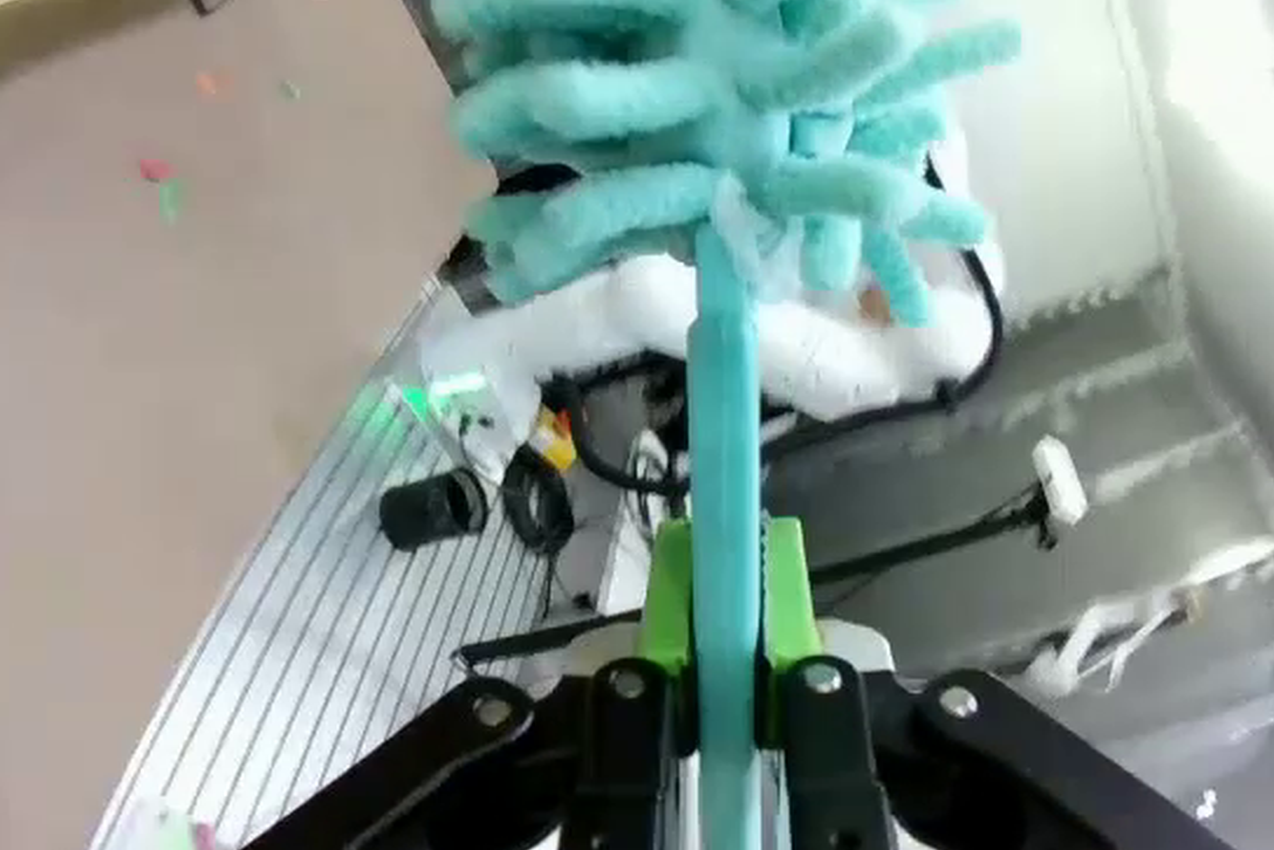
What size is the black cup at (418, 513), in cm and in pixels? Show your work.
True span ≈ 12.4 cm
Opposite edges: (380, 523), (482, 497)
Span in pixels = √((482 - 380)² + (523 - 497)²) = 105 px
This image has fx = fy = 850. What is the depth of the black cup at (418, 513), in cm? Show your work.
Distance = focal length × true span / span in pixels = 850 × 12.4 / 105 = 100.4 cm
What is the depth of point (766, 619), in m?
0.118
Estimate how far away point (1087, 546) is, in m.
2.856
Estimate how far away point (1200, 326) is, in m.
3.392
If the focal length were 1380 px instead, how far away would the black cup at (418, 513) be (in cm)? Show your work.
Distance = focal length × true span / span in pixels = 1380 × 12.4 / 105 = 163.0 cm
